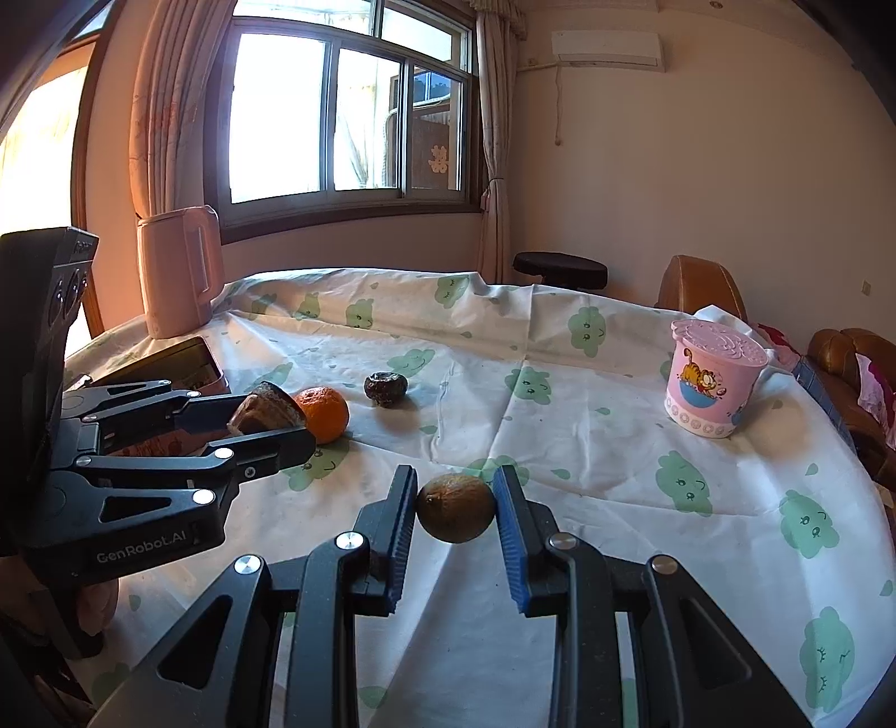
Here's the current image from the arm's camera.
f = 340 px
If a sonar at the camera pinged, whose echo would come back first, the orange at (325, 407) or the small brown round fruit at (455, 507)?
The small brown round fruit
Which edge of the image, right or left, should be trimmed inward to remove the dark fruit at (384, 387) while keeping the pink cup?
Left
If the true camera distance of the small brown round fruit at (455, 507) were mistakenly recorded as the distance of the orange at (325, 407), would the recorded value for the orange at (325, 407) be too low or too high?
Too low
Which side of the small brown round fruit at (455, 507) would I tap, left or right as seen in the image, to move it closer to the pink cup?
Left
